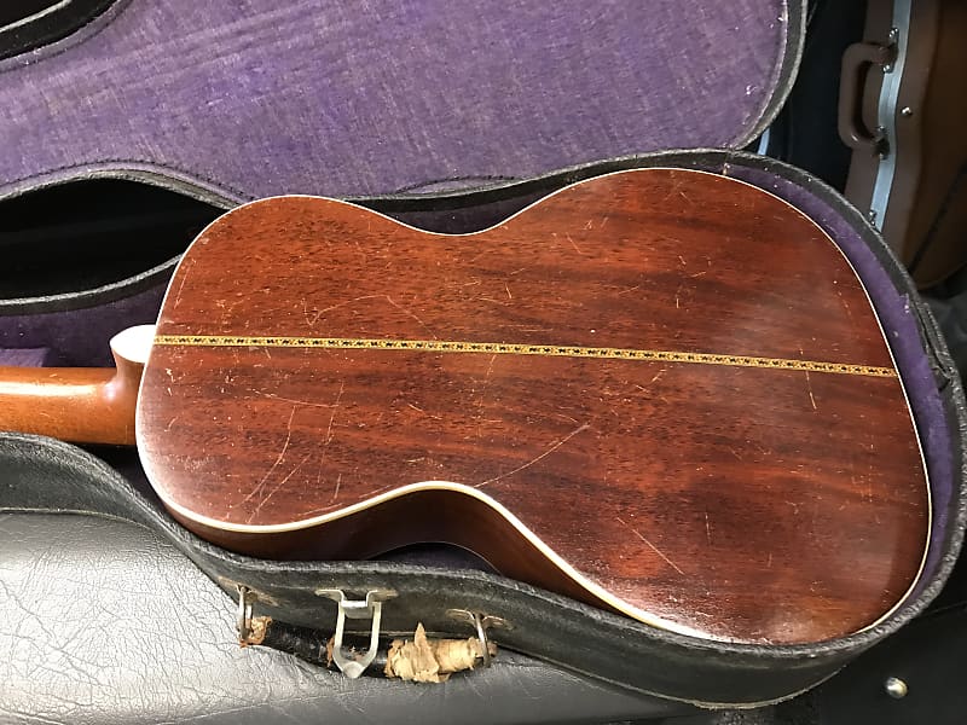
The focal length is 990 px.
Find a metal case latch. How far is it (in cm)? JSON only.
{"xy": [357, 613], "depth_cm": 61.3}
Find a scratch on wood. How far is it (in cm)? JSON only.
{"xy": [538, 458], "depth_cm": 60.7}
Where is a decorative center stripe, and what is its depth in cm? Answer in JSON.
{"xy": [530, 347], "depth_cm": 64.3}
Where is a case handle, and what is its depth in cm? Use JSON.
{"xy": [855, 93], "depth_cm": 87.2}
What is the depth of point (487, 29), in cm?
73.5
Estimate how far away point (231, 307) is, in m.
0.65
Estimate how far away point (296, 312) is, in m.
0.65
